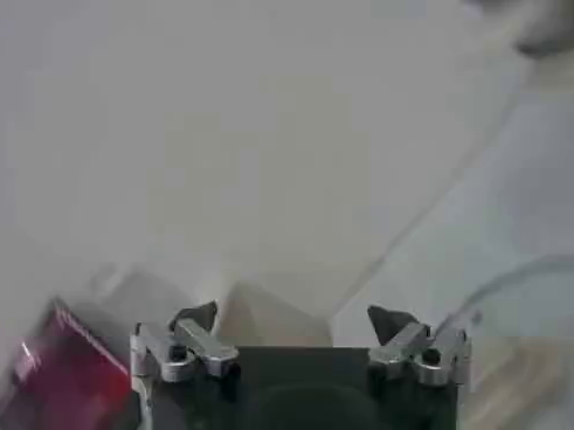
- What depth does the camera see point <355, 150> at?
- 0.656 meters
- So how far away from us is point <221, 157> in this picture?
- 0.671 meters
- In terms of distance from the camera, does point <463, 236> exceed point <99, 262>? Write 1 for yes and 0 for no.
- 0
